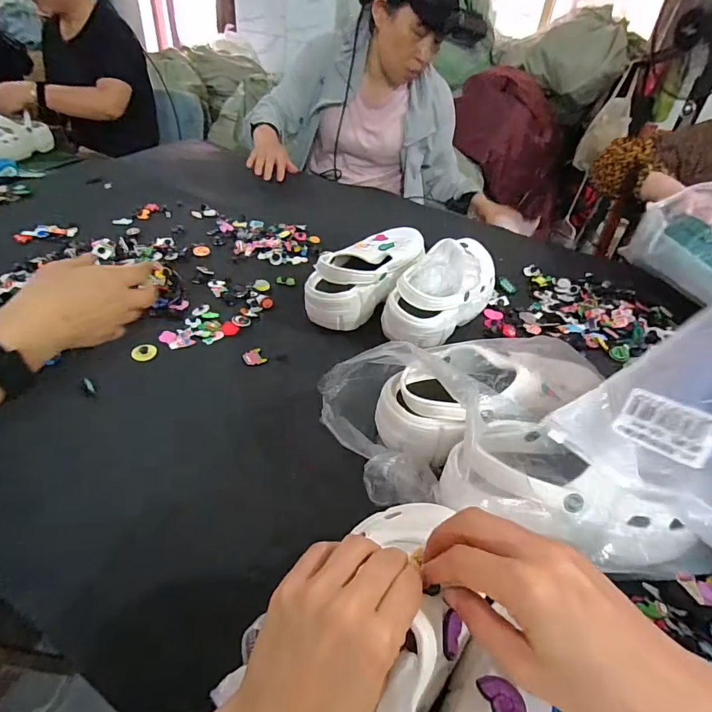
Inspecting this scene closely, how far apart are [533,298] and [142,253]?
0.674m

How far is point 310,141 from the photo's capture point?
3.861 feet

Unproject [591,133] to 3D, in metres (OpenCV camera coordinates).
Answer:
(1.172, -1.110, 2.167)

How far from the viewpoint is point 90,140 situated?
1415 millimetres

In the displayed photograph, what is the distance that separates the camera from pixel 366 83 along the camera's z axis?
3.517 ft

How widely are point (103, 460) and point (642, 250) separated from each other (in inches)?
32.74

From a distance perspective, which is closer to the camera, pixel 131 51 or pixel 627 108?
pixel 131 51

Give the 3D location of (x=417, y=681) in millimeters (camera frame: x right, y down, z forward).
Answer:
(32, 171, 227)

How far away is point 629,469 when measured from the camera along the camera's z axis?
0.339m

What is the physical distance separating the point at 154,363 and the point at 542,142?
2.278 meters

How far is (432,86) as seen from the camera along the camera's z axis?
106.3 cm

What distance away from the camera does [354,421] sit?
481mm

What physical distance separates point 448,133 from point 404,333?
0.831 m

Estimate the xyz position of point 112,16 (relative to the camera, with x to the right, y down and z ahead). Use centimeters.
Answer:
(-79.6, -110.7, 138.3)

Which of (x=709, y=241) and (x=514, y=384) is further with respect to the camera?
(x=709, y=241)

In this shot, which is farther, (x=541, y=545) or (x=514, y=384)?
(x=514, y=384)

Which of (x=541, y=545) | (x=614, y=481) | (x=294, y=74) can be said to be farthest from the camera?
(x=294, y=74)

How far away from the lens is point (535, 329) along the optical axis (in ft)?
2.197

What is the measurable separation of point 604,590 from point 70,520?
1.493 feet

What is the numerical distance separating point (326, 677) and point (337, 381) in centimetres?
29.2

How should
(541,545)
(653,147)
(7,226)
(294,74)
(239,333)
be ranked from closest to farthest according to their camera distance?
(541,545) < (239,333) < (7,226) < (653,147) < (294,74)

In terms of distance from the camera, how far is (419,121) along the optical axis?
3.590ft

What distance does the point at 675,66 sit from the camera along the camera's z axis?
2.044 meters
